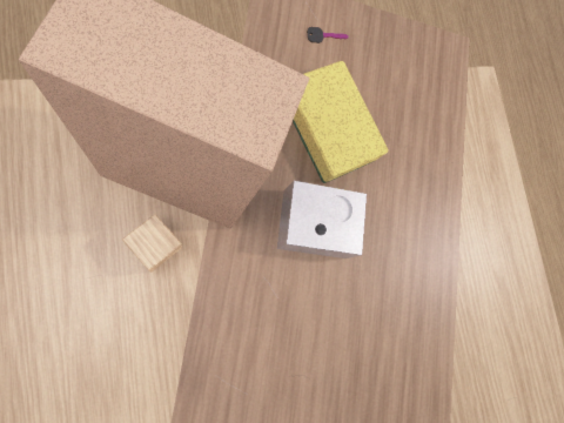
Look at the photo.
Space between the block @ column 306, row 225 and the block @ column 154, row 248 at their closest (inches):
4
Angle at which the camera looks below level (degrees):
73
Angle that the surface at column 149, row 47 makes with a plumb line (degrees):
90
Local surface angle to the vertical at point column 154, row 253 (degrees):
90
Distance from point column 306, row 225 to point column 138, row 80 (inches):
9
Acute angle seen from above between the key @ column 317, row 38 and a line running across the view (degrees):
6
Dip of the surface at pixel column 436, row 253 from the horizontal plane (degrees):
0
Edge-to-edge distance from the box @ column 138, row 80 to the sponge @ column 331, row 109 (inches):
3
